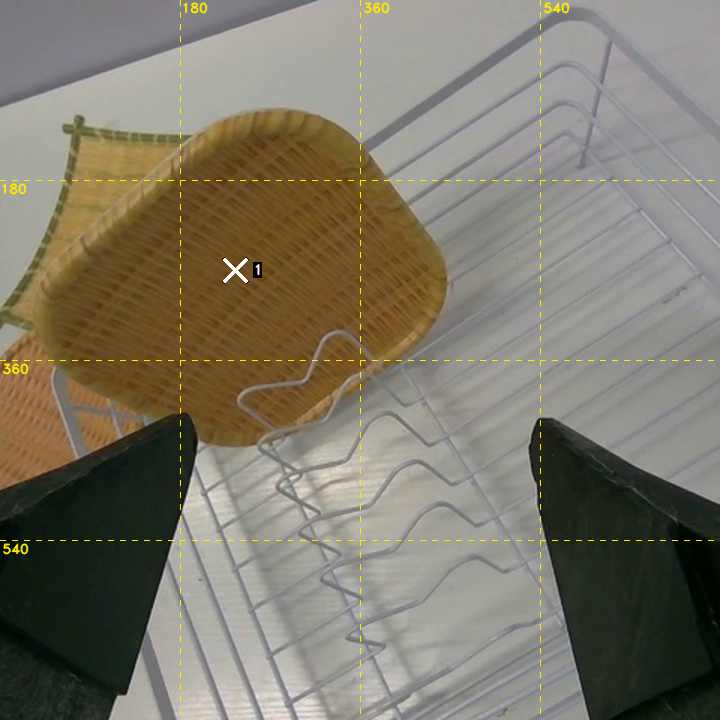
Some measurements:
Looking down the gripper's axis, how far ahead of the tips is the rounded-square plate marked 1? about 149 millimetres
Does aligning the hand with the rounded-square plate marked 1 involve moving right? no
